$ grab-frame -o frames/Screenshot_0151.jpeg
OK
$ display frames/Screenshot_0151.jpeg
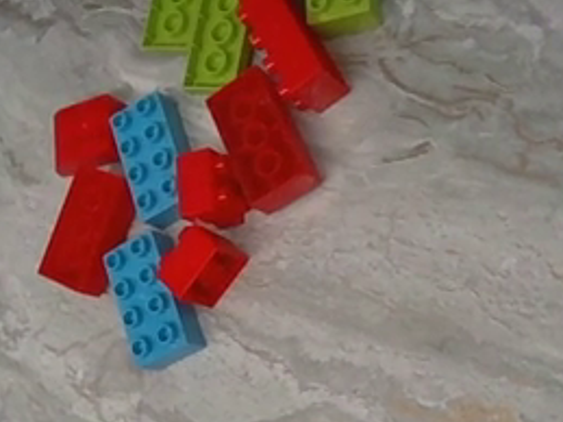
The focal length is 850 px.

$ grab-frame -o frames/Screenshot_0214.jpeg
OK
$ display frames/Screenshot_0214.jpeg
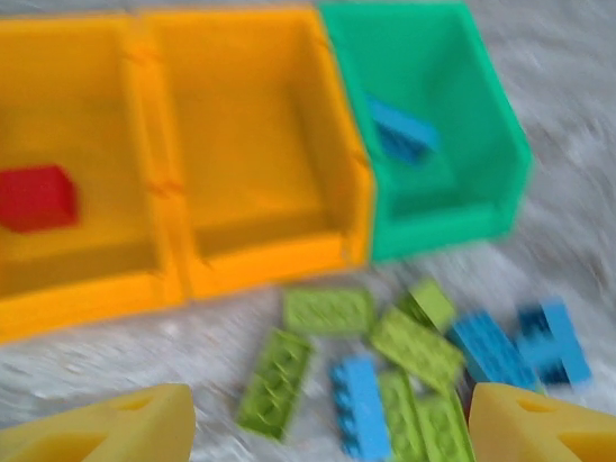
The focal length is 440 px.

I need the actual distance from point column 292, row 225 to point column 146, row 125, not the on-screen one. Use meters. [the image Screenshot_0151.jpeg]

Around 0.093 m, point to point.

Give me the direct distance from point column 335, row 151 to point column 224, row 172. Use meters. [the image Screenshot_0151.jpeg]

That's roughly 0.054 m.

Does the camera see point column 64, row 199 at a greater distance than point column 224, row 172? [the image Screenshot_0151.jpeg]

yes

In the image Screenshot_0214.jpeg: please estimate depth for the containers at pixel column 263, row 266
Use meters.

Roughly 0.282 m.

